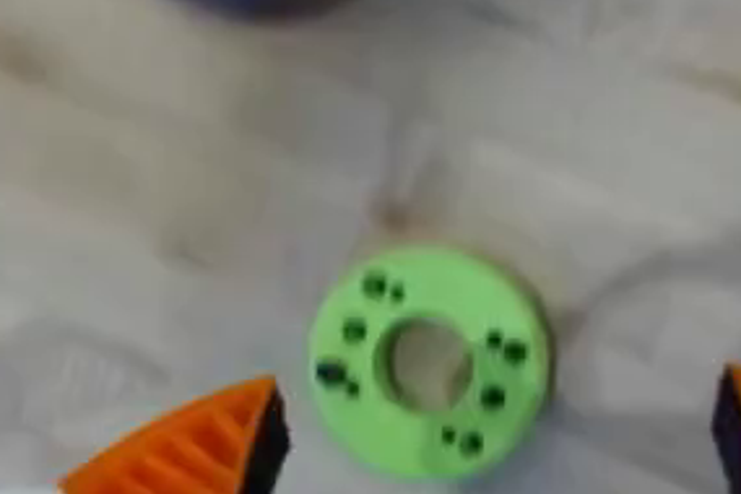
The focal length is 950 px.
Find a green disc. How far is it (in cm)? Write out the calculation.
Pixel: (419, 287)
Edges: (313, 364), (549, 364)
Span in the image = 549 - 313 = 236 px
Real span ≈ 8.8 cm
Distance from the camera = focal length × real span / span in the image = 950 × 8.8 / 236 = 35.4 cm
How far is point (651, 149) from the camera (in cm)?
34.5
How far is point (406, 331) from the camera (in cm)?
35.9
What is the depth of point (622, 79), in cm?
34.6
